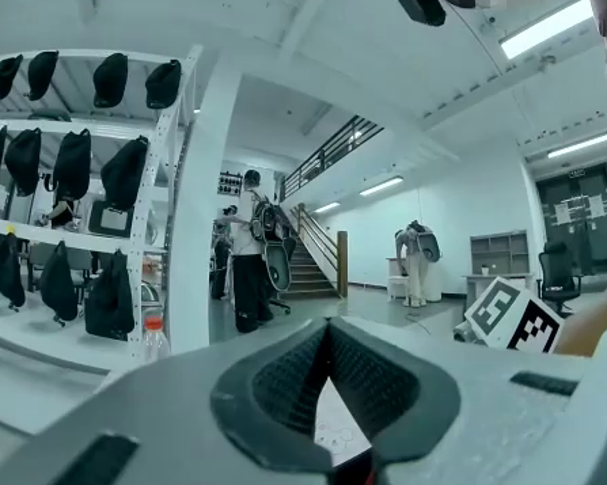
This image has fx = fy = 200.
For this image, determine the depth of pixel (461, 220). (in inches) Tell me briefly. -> Pixel (461, 220) sits 111.7 inches from the camera.
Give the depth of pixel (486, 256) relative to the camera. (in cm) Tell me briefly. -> Pixel (486, 256) appears at a camera distance of 246.2 centimetres.
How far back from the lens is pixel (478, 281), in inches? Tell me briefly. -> From the viewpoint of this photo, pixel (478, 281) is 97.1 inches away.
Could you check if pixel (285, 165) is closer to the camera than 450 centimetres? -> no
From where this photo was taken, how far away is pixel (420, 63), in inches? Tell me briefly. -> In camera coordinates, pixel (420, 63) has a depth of 55.8 inches.
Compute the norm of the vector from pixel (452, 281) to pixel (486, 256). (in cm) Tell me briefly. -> The 3D distance between pixel (452, 281) and pixel (486, 256) comes to 71.0 centimetres.
